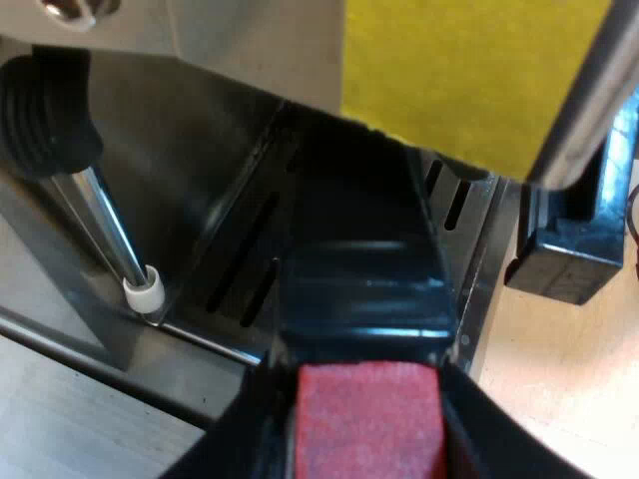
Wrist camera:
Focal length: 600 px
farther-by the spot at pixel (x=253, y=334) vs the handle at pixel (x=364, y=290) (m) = 0.162
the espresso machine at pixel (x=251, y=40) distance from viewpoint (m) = 0.077
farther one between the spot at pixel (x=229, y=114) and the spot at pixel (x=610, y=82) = spot at pixel (x=229, y=114)
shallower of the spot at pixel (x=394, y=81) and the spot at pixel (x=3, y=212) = spot at pixel (x=394, y=81)
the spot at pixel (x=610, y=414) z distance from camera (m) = 0.293
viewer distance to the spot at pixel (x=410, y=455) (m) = 0.080
